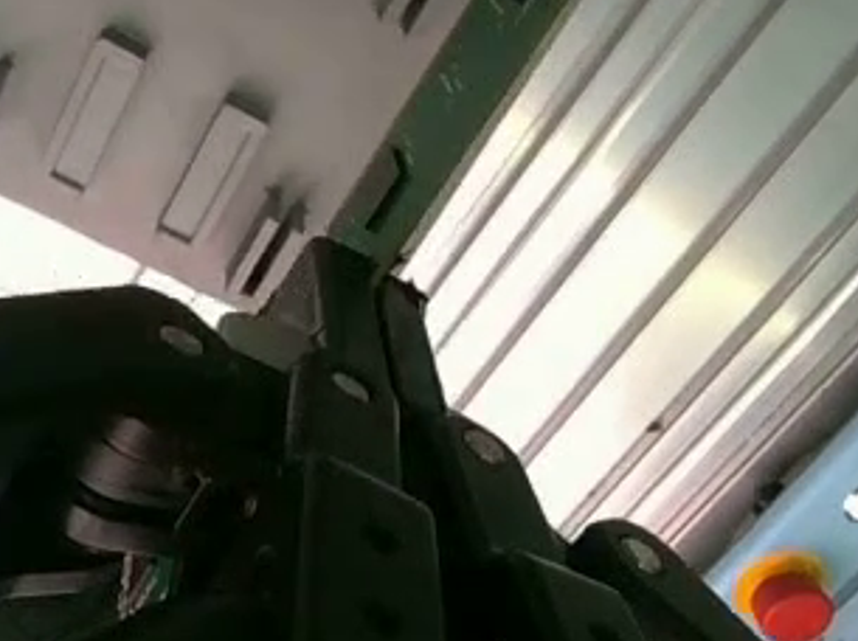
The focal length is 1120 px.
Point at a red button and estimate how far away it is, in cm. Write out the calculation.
Position in the image: (791, 611)
Edges: (763, 580), (819, 636)
Span in pixels = sqrt((819 - 763)**2 + (636 - 580)**2) = 79 px
Physical span ~ 3.1 cm
Distance = focal length * physical span / span in pixels = 1120 * 3.1 / 79 = 43.9 cm
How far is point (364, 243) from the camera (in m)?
0.165
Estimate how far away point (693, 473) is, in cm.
48.6
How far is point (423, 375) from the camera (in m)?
0.139
